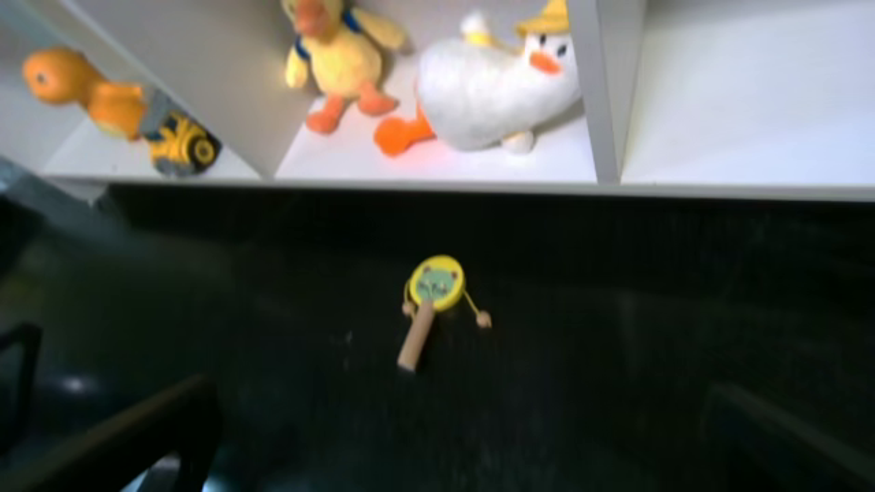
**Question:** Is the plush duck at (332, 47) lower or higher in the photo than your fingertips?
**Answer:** higher

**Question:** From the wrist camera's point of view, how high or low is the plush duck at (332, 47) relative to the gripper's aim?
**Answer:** 45 mm up

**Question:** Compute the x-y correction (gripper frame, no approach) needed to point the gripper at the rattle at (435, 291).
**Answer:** 5 mm to the left, then 141 mm down

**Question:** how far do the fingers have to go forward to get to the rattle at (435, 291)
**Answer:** 250 mm

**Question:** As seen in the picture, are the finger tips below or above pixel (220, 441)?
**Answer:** above

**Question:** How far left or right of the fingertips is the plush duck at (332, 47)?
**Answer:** 97 mm to the left

